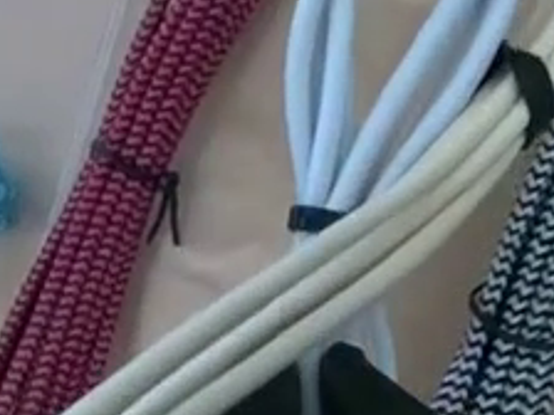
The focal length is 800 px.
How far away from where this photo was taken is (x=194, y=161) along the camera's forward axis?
172 mm

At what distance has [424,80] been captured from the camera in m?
0.109

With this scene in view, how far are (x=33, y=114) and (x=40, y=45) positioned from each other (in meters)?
0.016

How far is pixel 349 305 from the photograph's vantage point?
0.319 feet

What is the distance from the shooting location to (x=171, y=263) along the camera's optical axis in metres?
0.172

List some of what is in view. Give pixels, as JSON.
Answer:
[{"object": "red braided cable", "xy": [171, 129]}]

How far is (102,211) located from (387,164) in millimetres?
74

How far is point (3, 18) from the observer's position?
18.4cm

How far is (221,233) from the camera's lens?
169mm

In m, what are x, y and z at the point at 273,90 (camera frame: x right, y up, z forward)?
(-0.001, 0.024, 0.170)

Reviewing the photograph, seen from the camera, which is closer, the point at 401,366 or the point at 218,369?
the point at 218,369

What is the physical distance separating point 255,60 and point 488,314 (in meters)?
0.071

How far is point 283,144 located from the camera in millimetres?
169

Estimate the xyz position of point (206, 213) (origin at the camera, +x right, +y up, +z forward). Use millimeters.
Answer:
(-15, -1, 171)

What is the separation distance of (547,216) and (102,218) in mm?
84

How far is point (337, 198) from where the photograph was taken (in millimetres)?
104

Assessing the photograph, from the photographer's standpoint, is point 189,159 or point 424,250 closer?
point 424,250

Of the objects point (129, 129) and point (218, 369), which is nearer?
point (218, 369)
